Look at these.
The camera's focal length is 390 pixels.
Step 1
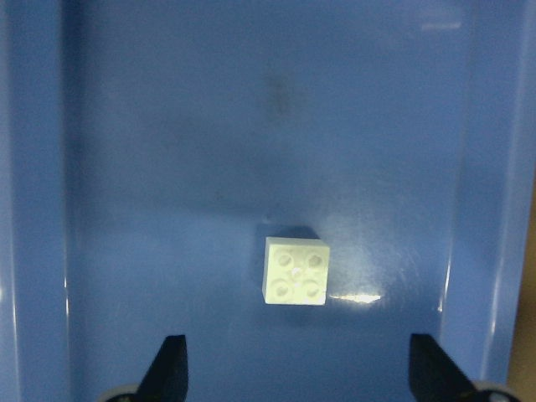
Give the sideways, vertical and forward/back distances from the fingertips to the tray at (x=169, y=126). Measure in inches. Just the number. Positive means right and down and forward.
(-2.9, -3.8, +3.3)

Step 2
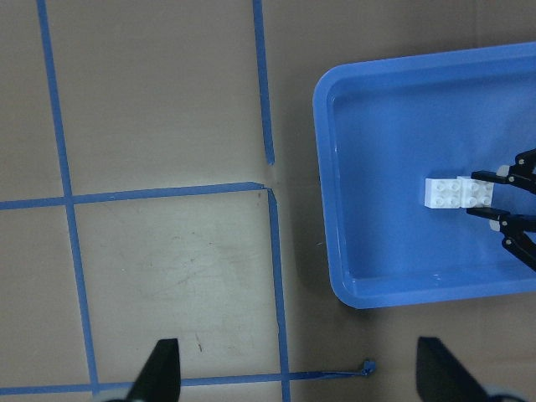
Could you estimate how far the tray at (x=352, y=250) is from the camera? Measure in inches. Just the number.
18.0

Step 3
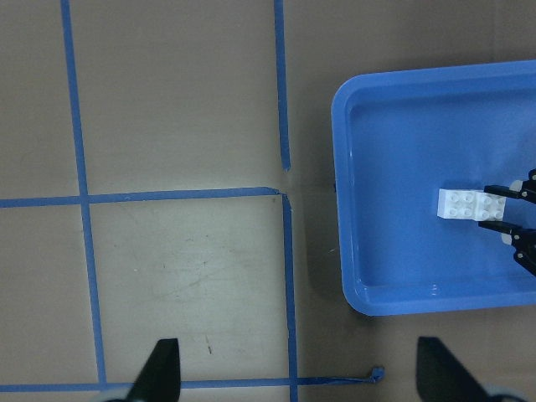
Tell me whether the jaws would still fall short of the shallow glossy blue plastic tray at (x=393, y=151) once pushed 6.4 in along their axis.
yes

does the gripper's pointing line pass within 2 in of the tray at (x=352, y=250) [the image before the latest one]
no

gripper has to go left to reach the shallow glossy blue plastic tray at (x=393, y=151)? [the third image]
no

